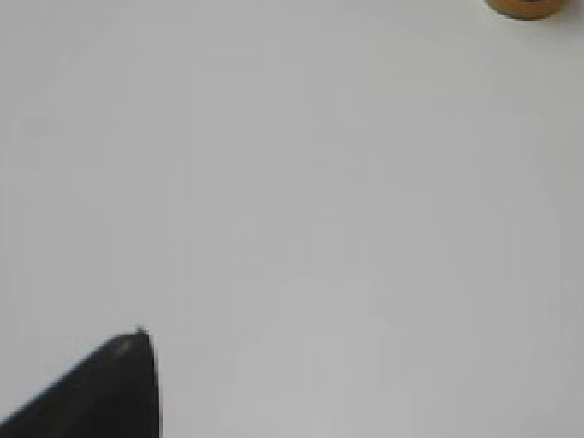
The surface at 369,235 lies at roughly 41.7 centimetres from the camera.
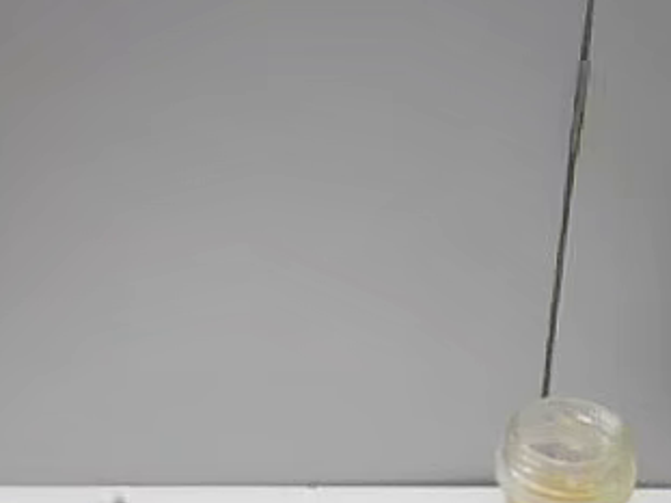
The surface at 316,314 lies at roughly 53.3 centimetres from the camera.
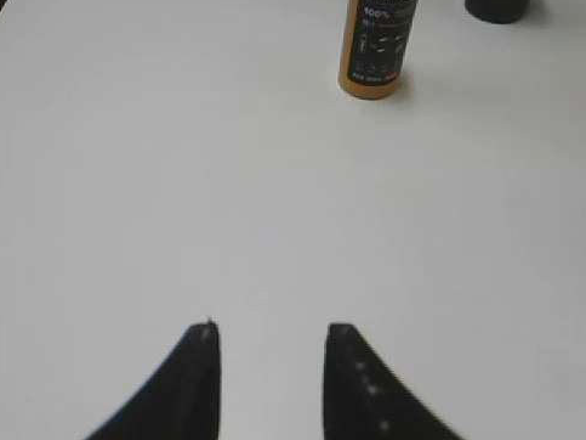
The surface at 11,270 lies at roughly 40.4 centimetres from the camera.
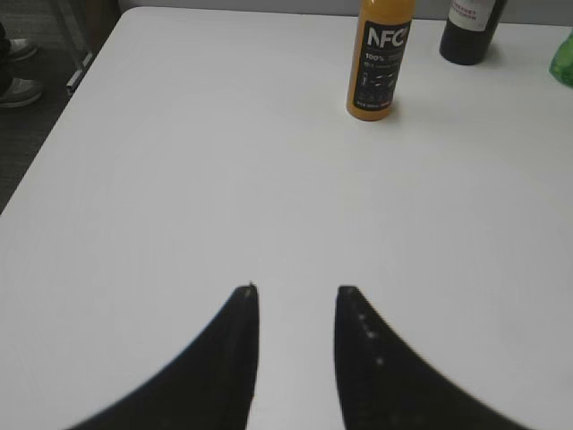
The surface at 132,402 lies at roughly 6.8 centimetres from the camera.
